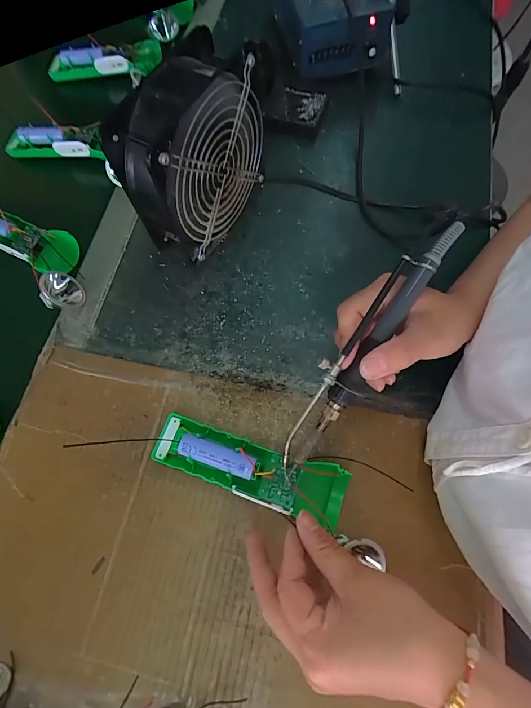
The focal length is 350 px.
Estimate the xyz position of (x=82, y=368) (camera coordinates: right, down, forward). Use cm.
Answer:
(-17.3, 1.4, 33.4)

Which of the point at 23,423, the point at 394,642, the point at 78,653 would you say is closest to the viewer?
the point at 394,642

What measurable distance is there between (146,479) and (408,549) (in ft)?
0.731

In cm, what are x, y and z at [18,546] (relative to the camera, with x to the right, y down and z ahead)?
(-20.0, 15.6, 28.7)

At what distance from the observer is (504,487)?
0.209 metres

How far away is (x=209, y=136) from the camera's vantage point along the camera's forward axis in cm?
28.0

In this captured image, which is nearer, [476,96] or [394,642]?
[394,642]

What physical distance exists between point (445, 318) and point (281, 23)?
1.135ft

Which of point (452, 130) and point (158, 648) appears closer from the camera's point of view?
point (158, 648)

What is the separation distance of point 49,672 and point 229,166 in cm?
42.7

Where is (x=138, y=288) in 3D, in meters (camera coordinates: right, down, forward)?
(-0.133, -0.068, 0.371)

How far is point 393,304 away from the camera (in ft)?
0.795

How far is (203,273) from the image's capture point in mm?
372

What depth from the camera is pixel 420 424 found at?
31.4cm

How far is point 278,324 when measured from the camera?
1.172 feet

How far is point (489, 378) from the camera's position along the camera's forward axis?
240mm

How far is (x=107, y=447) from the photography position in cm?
31.2

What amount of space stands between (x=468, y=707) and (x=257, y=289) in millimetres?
328

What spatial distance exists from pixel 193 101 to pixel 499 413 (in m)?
0.297

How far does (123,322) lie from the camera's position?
0.358 meters

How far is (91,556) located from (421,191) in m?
0.661

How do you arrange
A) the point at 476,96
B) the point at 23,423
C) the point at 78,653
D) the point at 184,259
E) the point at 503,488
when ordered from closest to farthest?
the point at 503,488 → the point at 78,653 → the point at 23,423 → the point at 184,259 → the point at 476,96

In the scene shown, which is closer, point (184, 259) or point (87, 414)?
point (87, 414)
